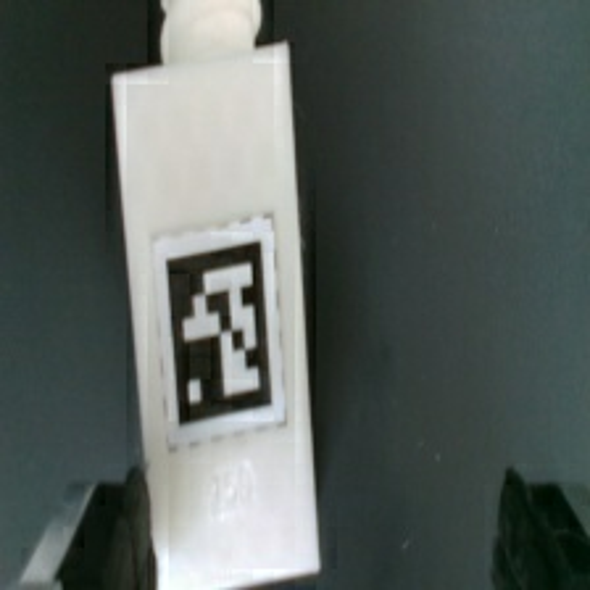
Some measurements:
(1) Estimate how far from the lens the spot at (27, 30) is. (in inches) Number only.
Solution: 4.5
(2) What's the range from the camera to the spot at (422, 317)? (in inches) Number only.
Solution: 4.8
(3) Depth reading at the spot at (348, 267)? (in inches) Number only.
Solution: 4.7
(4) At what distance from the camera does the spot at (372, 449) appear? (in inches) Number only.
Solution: 4.9
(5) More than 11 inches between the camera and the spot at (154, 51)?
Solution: No.
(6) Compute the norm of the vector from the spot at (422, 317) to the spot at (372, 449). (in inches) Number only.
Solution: 1.0
